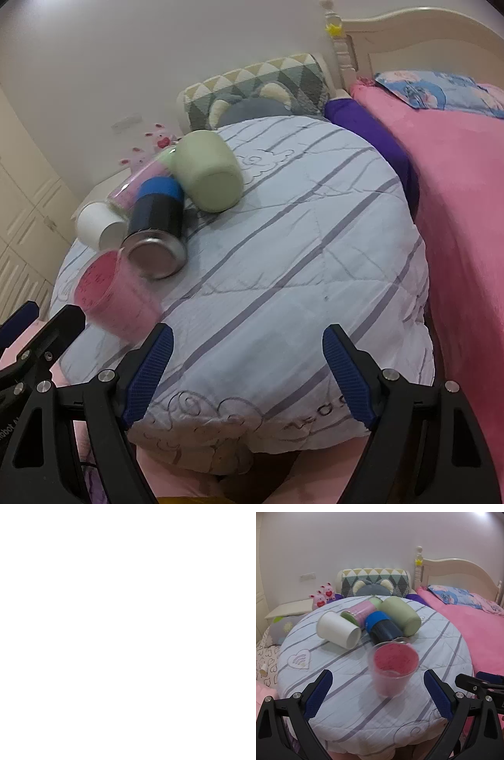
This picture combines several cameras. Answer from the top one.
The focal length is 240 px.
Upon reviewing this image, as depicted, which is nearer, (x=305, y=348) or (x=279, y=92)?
(x=305, y=348)

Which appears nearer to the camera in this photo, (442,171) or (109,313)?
(109,313)

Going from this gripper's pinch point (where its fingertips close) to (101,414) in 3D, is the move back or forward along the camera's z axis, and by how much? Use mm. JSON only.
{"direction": "back", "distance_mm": 78}

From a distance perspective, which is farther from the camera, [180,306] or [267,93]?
[267,93]

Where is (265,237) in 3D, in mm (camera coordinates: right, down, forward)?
(12, -13, 214)

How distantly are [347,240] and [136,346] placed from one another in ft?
0.67

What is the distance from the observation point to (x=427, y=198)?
0.44m

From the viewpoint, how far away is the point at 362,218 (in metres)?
0.19

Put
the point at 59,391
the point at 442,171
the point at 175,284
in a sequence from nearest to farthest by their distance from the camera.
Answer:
the point at 59,391 < the point at 175,284 < the point at 442,171

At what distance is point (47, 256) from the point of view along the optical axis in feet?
4.57

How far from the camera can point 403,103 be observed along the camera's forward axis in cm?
65.3

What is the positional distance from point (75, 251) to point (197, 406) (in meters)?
0.39

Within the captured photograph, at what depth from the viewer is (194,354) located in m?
0.16

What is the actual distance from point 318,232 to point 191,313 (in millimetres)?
125

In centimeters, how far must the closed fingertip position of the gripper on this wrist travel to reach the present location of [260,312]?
3.9

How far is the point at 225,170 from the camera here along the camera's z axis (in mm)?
233

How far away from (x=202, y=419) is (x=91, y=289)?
0.14 meters

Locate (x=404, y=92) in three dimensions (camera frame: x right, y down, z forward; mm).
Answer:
(600, -636, 637)

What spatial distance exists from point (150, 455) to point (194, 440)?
0.392 feet

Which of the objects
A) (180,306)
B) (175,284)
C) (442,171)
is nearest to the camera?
(180,306)

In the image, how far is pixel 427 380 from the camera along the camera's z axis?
0.600ft

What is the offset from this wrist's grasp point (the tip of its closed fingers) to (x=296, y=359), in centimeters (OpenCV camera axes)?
(3.0, 2.4, 1.2)

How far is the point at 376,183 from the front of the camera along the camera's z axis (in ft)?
0.71

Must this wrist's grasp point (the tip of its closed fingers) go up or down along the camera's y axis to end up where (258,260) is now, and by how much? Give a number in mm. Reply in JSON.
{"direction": "up", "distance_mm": 37}

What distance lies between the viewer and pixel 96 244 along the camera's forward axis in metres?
0.25

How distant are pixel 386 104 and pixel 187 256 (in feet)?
3.07

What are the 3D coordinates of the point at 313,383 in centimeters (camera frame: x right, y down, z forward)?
(3.9, 8.2, 13.2)
